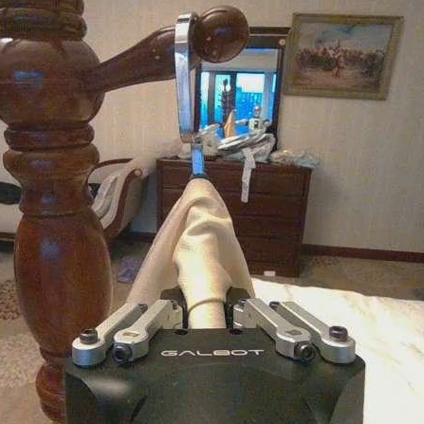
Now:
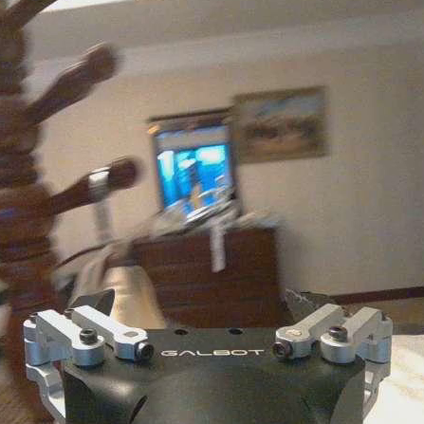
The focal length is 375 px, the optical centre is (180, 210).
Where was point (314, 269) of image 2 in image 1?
[340, 219]
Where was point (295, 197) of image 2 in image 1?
[338, 141]
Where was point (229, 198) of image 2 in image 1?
[265, 131]
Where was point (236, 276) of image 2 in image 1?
[261, 212]
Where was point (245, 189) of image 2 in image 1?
[286, 123]
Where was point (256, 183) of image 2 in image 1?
[299, 118]
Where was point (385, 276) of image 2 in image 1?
[412, 238]
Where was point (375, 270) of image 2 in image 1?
[403, 231]
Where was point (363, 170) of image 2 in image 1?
[420, 122]
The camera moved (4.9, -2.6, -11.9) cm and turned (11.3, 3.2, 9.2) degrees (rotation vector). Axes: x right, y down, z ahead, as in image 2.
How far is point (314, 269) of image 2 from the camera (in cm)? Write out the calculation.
In image 1: (340, 219)
Lens distortion: small
With the camera's turn undone = (340, 219) rotated by (-11.3, -3.2, -9.2) degrees = (324, 269)
Disparity in x = 324 - 314 = 10 px
Pixels from centre = 324 - 180 = 144 px
Depth = (focal length * move right - pixels from centre * move ahead) / disparity = (375 * 4.9 - 144 * (-11.9)) / 10 = (1837.5 - (-1713.6)) / 10 = 3551.1 / 10 = 355.1 cm
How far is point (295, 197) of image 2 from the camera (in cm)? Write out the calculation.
In image 1: (338, 141)
Lens distortion: small
With the camera's turn undone = (338, 141) rotated by (-11.3, -3.2, -9.2) degrees = (304, 194)
Disparity in x = 304 - 295 = 9 px, too small to triangulate
Estimated depth: about 343.4 cm
